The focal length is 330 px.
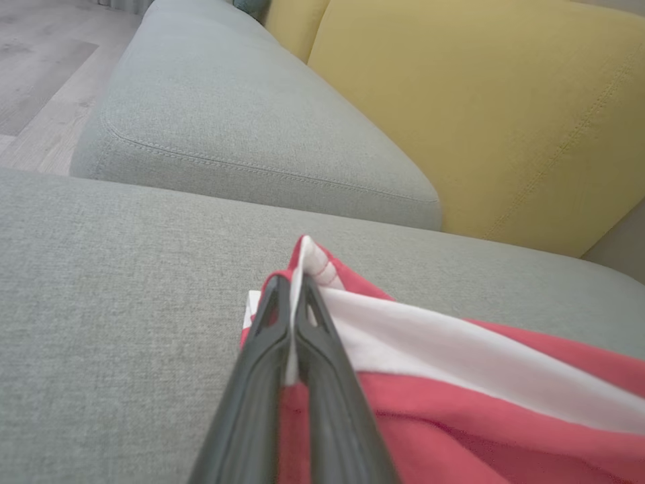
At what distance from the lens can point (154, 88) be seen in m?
0.436

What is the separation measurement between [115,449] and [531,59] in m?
0.692

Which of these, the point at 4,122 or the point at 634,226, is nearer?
the point at 634,226

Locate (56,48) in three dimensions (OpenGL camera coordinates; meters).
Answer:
(-1.236, 0.910, -1.408)

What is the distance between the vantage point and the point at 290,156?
44.3cm

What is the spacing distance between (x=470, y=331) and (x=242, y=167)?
1.135ft

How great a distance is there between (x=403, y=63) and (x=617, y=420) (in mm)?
843

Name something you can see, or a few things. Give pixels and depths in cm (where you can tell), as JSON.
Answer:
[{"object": "yellow backrest", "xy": [498, 108], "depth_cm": 57.6}, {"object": "garment", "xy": [464, 402]}]

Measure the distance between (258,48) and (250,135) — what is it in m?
0.670

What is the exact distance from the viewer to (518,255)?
393 mm

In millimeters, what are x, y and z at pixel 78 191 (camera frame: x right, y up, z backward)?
(-158, 33, -198)

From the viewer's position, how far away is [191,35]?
30.73 inches

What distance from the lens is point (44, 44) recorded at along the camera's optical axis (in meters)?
1.387

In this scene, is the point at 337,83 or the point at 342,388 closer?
the point at 342,388

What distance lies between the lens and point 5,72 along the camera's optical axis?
1051 mm

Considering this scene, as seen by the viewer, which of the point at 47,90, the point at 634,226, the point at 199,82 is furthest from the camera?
the point at 47,90

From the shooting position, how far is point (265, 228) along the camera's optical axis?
241mm

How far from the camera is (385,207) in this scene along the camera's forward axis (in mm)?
510
